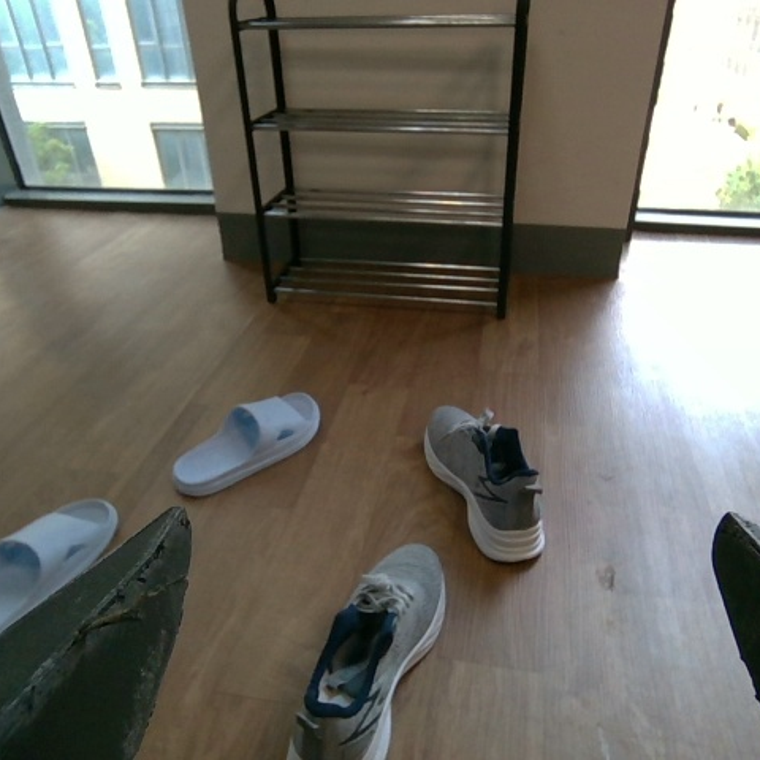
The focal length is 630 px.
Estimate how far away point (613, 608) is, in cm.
70.6
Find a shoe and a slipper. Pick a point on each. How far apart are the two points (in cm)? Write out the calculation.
Shoe: at (388, 626), depth ≈ 58.2 cm
Slipper: at (265, 431), depth ≈ 86.9 cm
Gap in the image plane ≈ 23.7 cm
Depth gap = 86.9 − 58.2 = 28.7 cm
Straight-line distance = √(gap in the image plane² + depth gap²) = √(23.7² + 28.7²) = 37.2 cm
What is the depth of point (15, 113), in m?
2.04
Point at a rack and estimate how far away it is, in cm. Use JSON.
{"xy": [452, 284], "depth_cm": 147.1}
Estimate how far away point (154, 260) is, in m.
1.65
